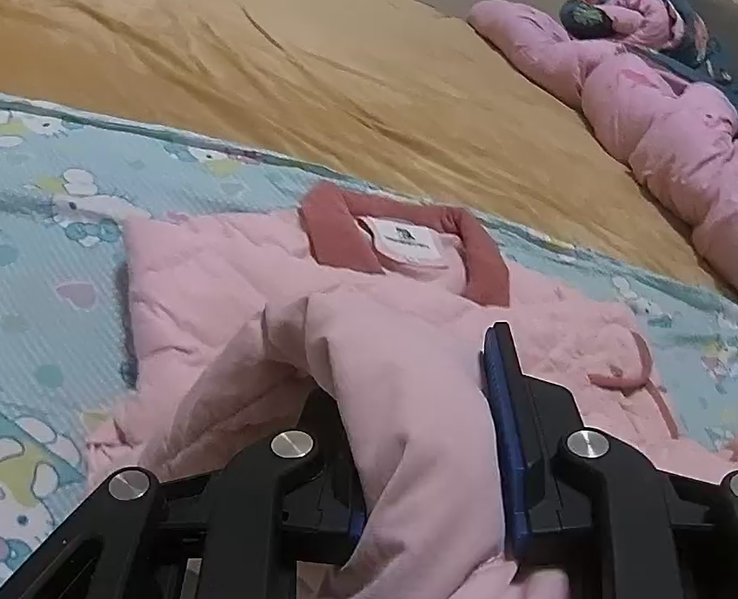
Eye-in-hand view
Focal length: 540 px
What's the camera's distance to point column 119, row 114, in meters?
0.547m

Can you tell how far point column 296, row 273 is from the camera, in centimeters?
41.2cm

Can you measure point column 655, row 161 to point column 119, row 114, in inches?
41.8in

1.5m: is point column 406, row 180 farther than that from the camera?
No

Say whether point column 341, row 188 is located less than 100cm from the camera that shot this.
Yes

